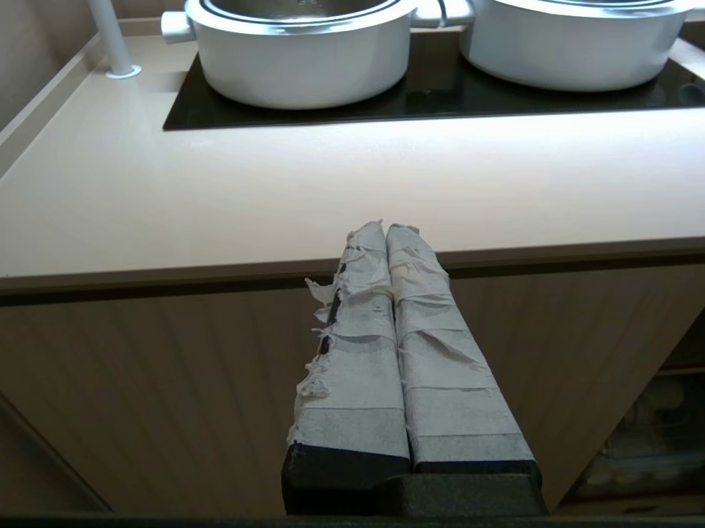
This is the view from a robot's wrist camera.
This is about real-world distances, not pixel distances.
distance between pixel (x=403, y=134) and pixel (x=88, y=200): 38.6 cm
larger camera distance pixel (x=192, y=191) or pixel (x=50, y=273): Pixel (x=192, y=191)
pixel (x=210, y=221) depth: 49.5 cm
